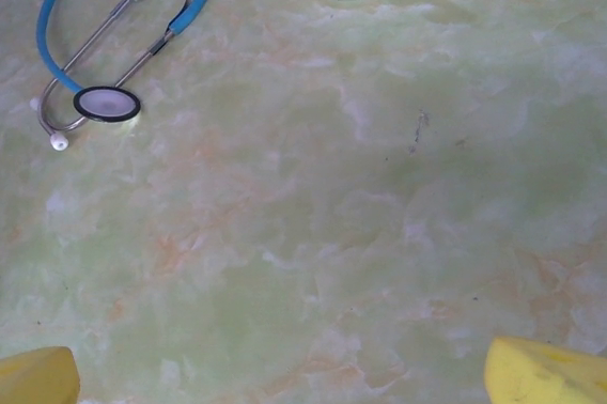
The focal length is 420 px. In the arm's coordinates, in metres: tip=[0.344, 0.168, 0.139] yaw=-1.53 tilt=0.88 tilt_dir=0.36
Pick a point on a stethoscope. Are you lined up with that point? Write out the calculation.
Stethoscope: at (107, 104)
Where the gripper would land, going straight down: (373, 362)
Gap right in the image ~ -0.167 m
Gap up in the image ~ 0.179 m
Image right, in the arm's axes = (cos(yaw), sin(yaw)) = (cos(-1.53), sin(-1.53)) = (0.041, -0.999)
Image up, in the arm's axes = (-sin(yaw), cos(yaw)) = (0.999, 0.041)
Move = gap right * image right + gap up * image up = -0.167 * (0.041, -0.999) + 0.179 * (0.999, 0.041) = (0.172, 0.174) m
Target = tip + move = (0.344, 0.168) + (0.172, 0.174) = (0.516, 0.342) m
Length of the move = sqrt(0.172**2 + 0.174**2) = 0.245 m
Lined up (within 0.02 m)? 0.245 >= 0.02, so no
